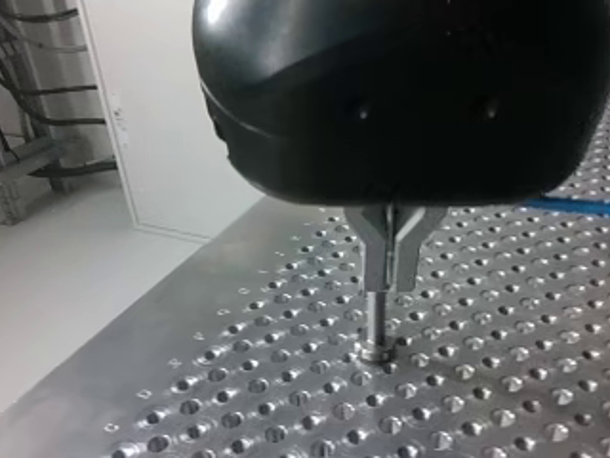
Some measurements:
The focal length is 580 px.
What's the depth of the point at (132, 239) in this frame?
The camera is 183.8 centimetres from the point at (132, 239).
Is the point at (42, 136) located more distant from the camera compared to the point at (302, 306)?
yes
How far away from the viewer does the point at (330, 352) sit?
Roughly 26.7 centimetres from the viewpoint.
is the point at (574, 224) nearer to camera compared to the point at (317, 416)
no
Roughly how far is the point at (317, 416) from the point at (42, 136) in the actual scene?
Roughly 204.2 centimetres.
